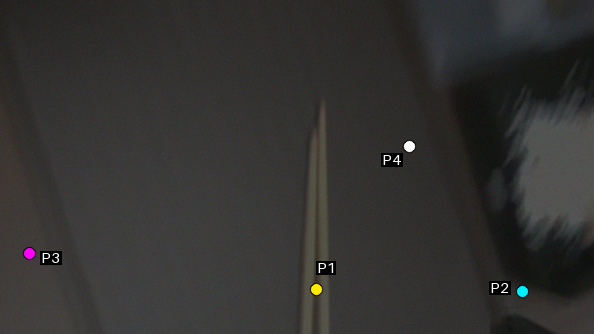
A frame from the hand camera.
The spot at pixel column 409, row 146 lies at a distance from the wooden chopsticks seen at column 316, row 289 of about 13.2 cm.
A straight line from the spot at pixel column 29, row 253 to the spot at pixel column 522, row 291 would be 37.1 cm long.
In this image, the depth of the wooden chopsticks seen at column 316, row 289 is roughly 40.6 cm.
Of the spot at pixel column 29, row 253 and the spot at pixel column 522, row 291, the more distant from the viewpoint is the spot at pixel column 522, row 291.
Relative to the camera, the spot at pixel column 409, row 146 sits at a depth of 45.9 cm.
